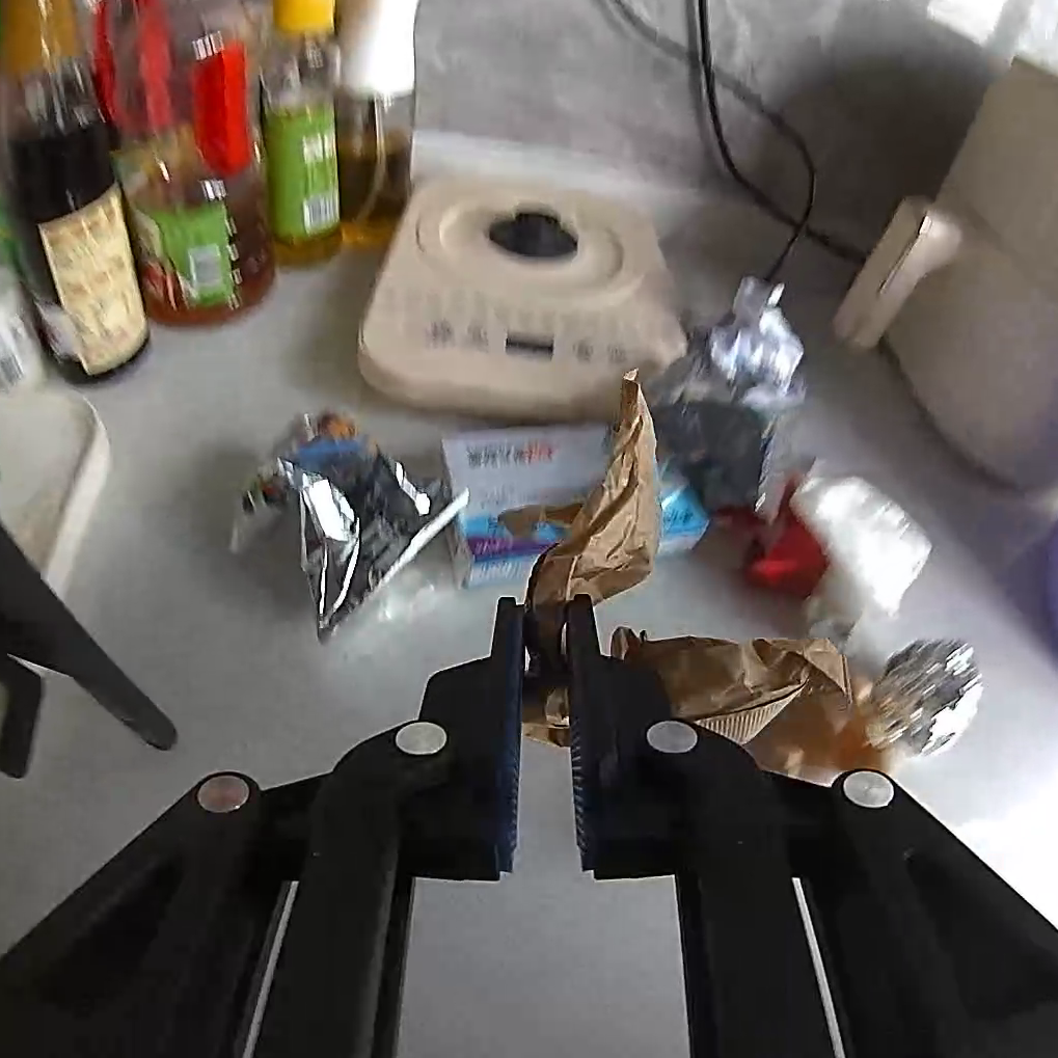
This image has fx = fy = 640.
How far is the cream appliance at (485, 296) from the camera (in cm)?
35.7
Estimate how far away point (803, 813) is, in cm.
6.7
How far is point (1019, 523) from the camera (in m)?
0.335
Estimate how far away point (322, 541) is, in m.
0.217
